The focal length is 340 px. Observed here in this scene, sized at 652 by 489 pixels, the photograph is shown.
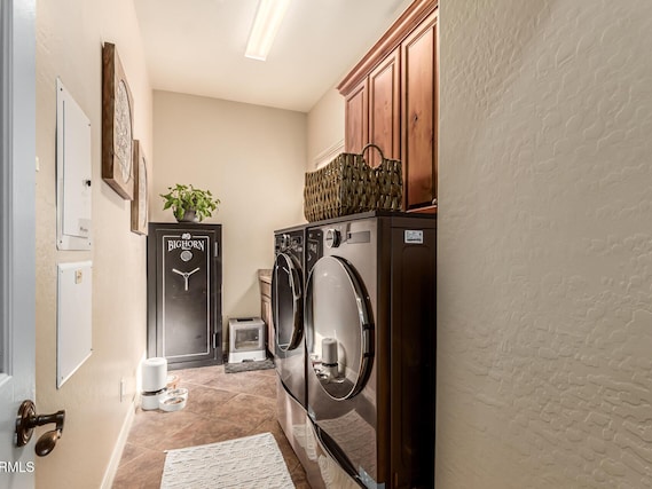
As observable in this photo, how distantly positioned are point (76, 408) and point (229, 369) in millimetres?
2341

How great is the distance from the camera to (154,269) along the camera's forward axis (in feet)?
11.2

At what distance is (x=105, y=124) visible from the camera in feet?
5.45

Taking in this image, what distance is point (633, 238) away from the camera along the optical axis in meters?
0.62

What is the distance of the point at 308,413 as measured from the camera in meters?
1.70

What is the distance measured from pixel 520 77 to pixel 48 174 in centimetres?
135

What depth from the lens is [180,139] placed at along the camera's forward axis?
13.2 feet

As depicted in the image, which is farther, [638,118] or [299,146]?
[299,146]

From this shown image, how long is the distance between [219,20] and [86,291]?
2376 millimetres

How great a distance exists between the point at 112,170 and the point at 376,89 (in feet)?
5.20

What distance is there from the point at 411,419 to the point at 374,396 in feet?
0.54

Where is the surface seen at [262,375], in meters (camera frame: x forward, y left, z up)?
(3.39, 0.63, -1.31)

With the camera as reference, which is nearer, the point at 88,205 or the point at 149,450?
the point at 88,205

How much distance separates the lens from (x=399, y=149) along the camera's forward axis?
192cm

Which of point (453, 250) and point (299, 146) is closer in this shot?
point (453, 250)

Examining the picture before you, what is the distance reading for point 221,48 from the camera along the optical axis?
10.1ft

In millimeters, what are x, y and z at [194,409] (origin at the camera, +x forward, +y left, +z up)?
(2617, 1027, -1283)

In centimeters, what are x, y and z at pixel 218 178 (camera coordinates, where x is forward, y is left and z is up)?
(418, 134, 82)

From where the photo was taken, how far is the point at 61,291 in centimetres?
109

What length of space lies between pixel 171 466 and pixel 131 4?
122 inches

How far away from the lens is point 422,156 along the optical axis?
5.71 feet

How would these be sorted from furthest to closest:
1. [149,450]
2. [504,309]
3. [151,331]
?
[151,331] → [149,450] → [504,309]

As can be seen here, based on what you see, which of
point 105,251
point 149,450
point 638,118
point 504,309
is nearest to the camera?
point 638,118
